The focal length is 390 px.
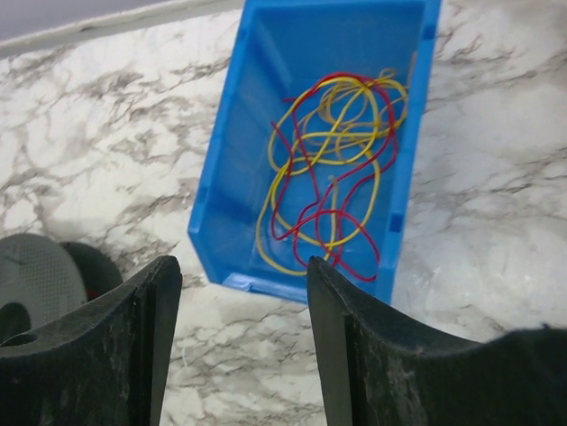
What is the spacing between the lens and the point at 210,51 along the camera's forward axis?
18.17 inches

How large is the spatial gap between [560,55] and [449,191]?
0.496 ft

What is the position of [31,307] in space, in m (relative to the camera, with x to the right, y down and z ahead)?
(-0.255, 0.095, 0.374)

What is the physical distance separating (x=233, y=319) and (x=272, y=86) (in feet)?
0.757

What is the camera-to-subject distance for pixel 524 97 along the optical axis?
35.7 cm

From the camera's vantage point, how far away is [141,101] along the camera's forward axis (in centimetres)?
47.5

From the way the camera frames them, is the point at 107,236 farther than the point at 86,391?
Yes

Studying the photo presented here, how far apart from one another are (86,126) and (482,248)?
1.547 feet

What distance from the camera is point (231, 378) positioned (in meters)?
0.373

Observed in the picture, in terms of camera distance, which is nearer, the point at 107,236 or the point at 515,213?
the point at 515,213

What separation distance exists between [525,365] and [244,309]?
364 millimetres

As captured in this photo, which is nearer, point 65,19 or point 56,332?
point 56,332

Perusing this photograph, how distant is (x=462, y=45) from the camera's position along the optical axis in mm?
381

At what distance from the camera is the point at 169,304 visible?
0.415 ft

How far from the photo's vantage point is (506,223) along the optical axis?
339 millimetres

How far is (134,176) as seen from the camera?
0.454 meters

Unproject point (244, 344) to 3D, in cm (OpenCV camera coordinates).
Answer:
(-3.8, 12.7, 37.6)
